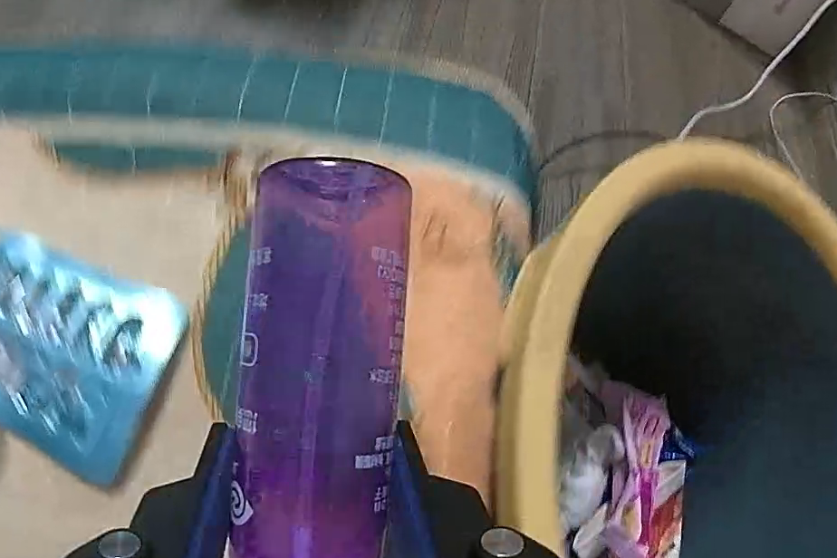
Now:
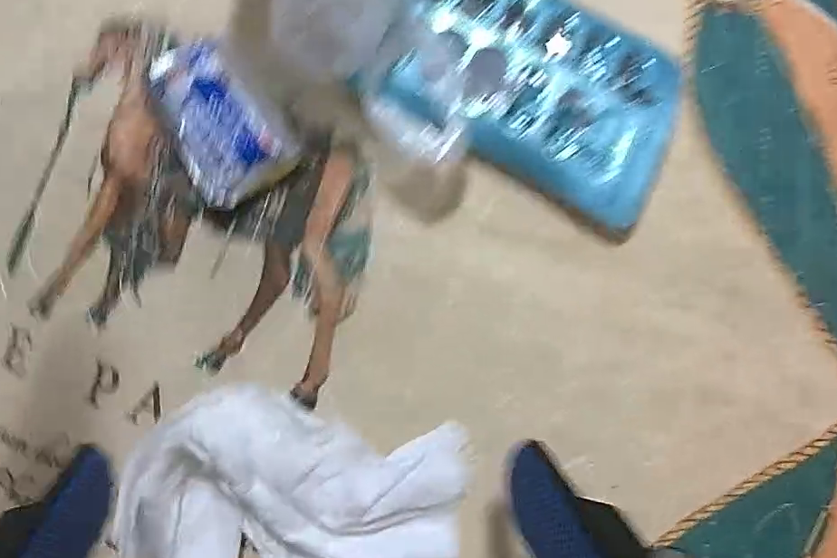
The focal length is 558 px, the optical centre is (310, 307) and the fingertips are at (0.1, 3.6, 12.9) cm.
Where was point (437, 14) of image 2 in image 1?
out of view
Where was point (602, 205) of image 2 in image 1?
[87, 466]
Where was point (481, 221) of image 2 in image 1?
[13, 484]
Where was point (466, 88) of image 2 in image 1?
[2, 372]
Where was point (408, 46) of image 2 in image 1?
out of view
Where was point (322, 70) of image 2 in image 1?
out of view
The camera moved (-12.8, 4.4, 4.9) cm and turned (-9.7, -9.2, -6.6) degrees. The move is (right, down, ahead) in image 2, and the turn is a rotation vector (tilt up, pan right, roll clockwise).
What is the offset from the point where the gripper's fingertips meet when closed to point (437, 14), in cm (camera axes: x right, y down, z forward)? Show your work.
Same point in image 1: out of view, so can't triangulate
Depth by eye ≈ 14.8 cm
Right of the camera ≈ 3.8 cm
Down from the camera ≈ -8.8 cm
Offset = (right, down, depth) - fingertips = (3.8, -8.8, 14.8) - (0.1, 3.6, 12.9) = (3.7, -12.4, 1.9) cm
Between the fingers? no
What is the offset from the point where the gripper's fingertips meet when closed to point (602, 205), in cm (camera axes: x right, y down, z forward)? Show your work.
Same point in image 1: (87, 466)
Lens distortion: too large to triangulate
Depth by eye ≈ 13.6 cm
Right of the camera ≈ 8.0 cm
Down from the camera ≈ -2.8 cm
Offset = (right, down, depth) - fingertips = (8.0, -2.8, 13.6) - (0.1, 3.6, 12.9) = (7.9, -6.4, 0.7) cm
Between the fingers? no
